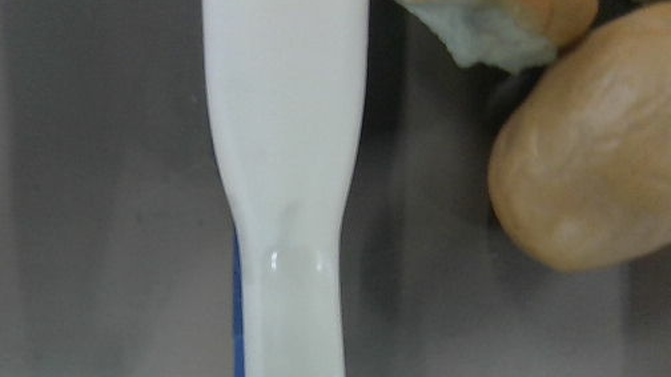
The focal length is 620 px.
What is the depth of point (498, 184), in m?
0.204
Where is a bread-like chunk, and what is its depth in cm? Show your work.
Pixel: (581, 159)
Opposite edges: (579, 45), (579, 269)
Span in the image = 269 - 45 = 224 px
Actual span ~ 6.8 cm
Distance from the camera = focal length * actual span / span in the image = 620 * 6.8 / 224 = 18.8 cm
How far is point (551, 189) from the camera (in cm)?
19.1
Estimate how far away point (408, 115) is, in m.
0.213
